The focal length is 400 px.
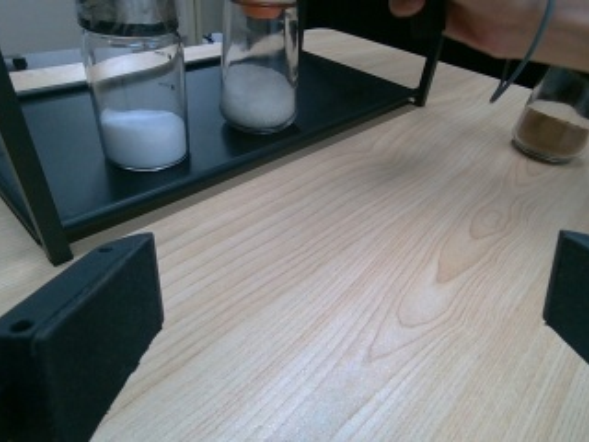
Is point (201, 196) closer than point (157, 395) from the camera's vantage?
No

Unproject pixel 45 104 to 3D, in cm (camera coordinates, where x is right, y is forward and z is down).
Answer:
(-22.8, 37.2, -10.7)

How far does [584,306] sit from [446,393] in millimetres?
124

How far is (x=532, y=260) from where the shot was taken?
0.268 metres

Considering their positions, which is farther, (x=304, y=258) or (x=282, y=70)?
(x=282, y=70)

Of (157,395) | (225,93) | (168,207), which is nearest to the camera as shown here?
(157,395)

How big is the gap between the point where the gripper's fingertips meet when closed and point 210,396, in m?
0.108

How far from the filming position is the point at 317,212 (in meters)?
0.292

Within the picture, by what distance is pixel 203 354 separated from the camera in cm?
19.5

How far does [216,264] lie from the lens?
0.244 meters

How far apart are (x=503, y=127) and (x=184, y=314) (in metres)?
0.404

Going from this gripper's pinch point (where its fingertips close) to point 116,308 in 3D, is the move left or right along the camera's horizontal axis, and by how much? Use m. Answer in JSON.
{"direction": "left", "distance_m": 0.047}

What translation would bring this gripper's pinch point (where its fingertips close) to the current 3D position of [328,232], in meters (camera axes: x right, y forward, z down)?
(0.010, 0.161, 0.001)

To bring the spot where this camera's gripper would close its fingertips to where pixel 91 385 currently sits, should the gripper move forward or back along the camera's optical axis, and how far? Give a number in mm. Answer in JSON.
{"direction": "back", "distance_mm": 45}

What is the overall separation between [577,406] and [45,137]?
39.7 cm

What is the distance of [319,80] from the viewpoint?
485 millimetres

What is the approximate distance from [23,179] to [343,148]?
0.254 meters

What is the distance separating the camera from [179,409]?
0.565 feet

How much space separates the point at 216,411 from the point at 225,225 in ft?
0.422

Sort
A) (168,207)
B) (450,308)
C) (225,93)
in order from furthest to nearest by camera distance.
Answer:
(225,93)
(168,207)
(450,308)

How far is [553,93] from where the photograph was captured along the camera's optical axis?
0.351 m

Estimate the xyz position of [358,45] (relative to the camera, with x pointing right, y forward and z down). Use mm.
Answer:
(107, 666, -295)

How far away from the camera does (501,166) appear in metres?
0.371

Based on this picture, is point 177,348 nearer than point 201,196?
Yes

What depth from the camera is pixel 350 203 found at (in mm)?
303

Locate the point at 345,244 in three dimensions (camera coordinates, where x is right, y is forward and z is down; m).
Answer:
(0.034, 0.267, 0.015)

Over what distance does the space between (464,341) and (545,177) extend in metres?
0.231
